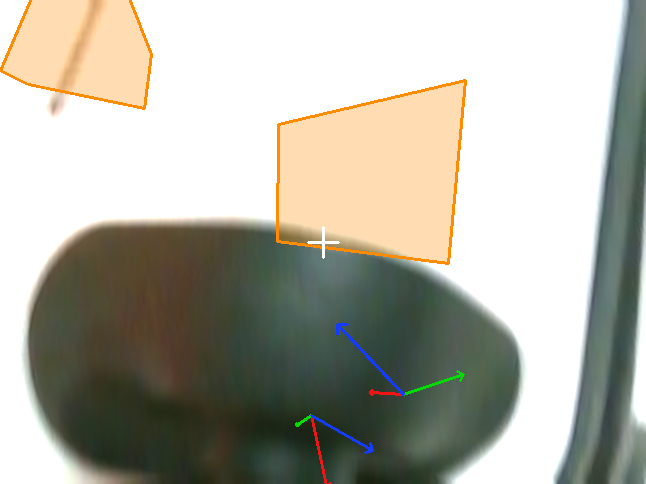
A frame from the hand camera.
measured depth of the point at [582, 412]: 5.8 inches.
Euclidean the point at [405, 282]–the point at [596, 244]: 3.0 inches.
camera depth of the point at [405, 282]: 4.2 inches.
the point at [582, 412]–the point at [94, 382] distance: 4.1 inches.
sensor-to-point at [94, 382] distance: 4.5 inches.
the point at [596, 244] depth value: 6.3 inches.
